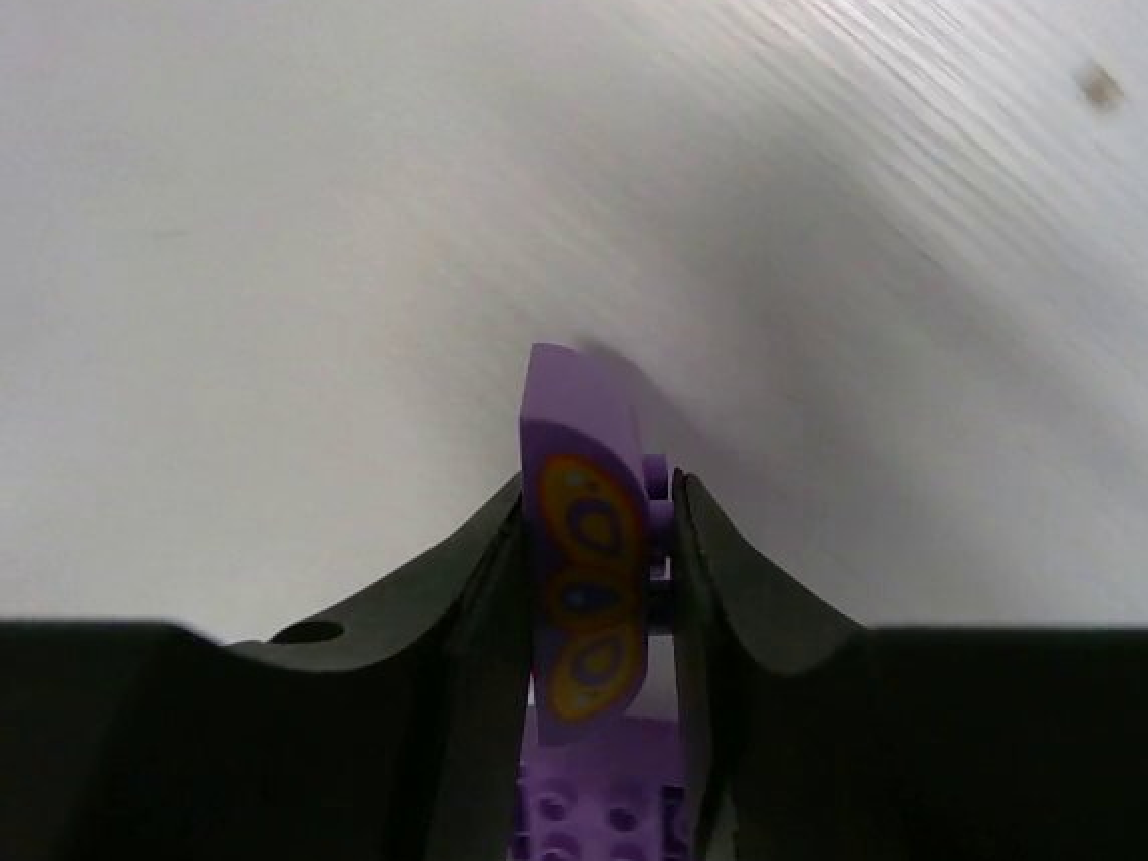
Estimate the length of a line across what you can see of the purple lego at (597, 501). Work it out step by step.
True size ≈ 6.2 cm
Endpoints: (588, 359), (611, 721)
Size in pixels = √((611 − 588)² + (721 − 359)²) = 363 px
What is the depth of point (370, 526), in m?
0.180
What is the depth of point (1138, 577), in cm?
15.1
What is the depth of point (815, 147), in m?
0.137
